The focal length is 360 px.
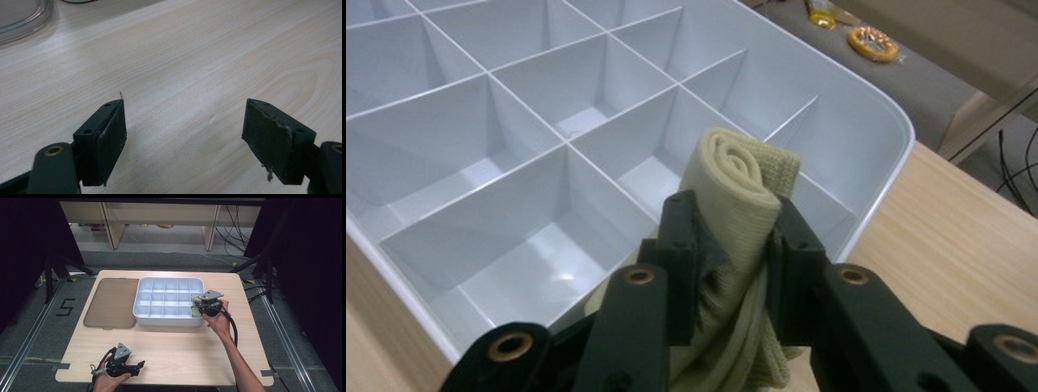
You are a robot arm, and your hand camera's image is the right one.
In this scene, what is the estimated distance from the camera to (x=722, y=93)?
26.4cm

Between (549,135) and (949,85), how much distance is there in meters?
1.683

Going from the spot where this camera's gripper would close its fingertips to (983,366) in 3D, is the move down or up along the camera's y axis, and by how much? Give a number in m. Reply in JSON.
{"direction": "down", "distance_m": 0.018}

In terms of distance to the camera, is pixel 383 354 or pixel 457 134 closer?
pixel 383 354

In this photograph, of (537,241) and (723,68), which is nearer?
(537,241)

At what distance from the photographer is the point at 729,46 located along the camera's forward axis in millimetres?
258

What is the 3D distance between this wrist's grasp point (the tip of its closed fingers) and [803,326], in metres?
0.044

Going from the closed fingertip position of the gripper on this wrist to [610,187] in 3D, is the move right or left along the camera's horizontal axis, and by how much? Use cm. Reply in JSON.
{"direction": "left", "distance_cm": 4.5}

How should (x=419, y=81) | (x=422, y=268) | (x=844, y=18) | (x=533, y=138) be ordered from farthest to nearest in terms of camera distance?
(x=844, y=18) > (x=419, y=81) > (x=533, y=138) > (x=422, y=268)

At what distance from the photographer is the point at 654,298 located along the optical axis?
6.2 cm

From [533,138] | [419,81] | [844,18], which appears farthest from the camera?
[844,18]

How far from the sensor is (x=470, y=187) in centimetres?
20.2

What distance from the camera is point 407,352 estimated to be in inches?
5.94

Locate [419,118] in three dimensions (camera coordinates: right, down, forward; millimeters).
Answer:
(-132, -38, 171)

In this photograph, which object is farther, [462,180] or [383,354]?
[462,180]

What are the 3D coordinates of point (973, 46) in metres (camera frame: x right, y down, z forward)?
(0.760, -0.404, 0.944)

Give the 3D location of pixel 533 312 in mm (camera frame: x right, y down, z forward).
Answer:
(-77, 56, 172)

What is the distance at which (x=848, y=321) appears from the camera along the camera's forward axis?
0.190 ft

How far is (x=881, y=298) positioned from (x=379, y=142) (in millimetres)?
210

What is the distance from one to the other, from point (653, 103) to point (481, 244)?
0.115 m

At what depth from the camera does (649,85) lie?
0.750ft

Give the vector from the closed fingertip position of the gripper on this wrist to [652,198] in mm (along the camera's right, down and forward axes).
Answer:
(-34, -7, 114)

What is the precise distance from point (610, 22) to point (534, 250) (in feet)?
0.657

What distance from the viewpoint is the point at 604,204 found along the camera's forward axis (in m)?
0.171

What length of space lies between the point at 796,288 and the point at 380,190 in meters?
0.208

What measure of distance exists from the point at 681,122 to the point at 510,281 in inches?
5.22

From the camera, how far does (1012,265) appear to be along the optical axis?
10.68 inches
